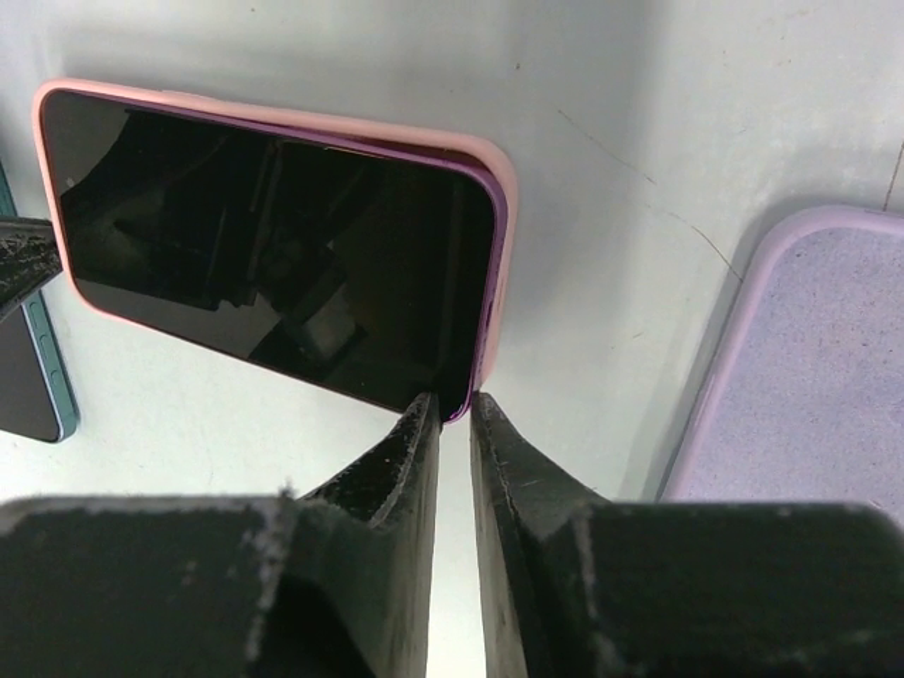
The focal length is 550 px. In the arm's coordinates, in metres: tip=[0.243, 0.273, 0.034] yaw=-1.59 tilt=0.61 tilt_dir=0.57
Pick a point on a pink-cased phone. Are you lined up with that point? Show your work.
Pink-cased phone: at (472, 156)
Where the gripper would land if lowered vertically: (457, 401)
Gap right in the image ≈ 0.001 m
Gap up in the image ≈ 0.064 m
Image right, in the arm's axes = (cos(yaw), sin(yaw)) = (cos(-1.59), sin(-1.59)) = (-0.019, -1.000)
Image up, in the arm's axes = (-sin(yaw), cos(yaw)) = (1.000, -0.019)
Move = gap right · image right + gap up · image up = 0.001 · (-0.019, -1.000) + 0.064 · (1.000, -0.019) = (0.064, -0.002) m
New position = tip + move = (0.243, 0.273) + (0.064, -0.002) = (0.307, 0.271) m
Distance to move = √(0.064² + (-0.002)²) = 0.064 m
Lined up (within 0.02 m)? 0.064 ≥ 0.02, so no
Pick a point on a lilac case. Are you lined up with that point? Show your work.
Lilac case: at (798, 413)
Where the gripper would land if lowered vertically: (457, 401)
Gap right in the image ≈ 0.085 m
Gap up in the image ≈ 0.004 m
Image right, in the arm's axes = (cos(yaw), sin(yaw)) = (cos(-1.59), sin(-1.59)) = (-0.019, -1.000)
Image up, in the arm's axes = (-sin(yaw), cos(yaw)) = (1.000, -0.019)
Move = gap right · image right + gap up · image up = 0.085 · (-0.019, -1.000) + 0.004 · (1.000, -0.019) = (0.002, -0.085) m
New position = tip + move = (0.243, 0.273) + (0.002, -0.085) = (0.245, 0.188) m
Distance to move = √(0.002² + (-0.085)²) = 0.085 m
Lined up (within 0.02 m)? 0.085 ≥ 0.02, so no
